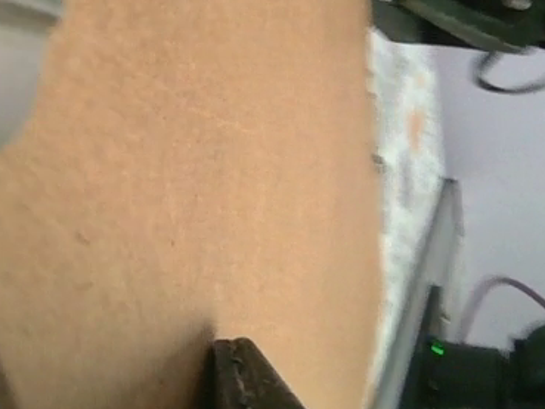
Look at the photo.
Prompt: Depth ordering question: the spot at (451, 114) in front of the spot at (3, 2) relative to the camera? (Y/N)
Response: N.

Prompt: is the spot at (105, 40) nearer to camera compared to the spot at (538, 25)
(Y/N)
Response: Y.

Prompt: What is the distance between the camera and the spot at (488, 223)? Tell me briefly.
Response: Estimated at 89.5 cm.

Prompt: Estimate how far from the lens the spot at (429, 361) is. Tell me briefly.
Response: Looks like 60.6 cm.

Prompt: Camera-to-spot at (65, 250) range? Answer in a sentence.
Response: It's 7.2 cm away.

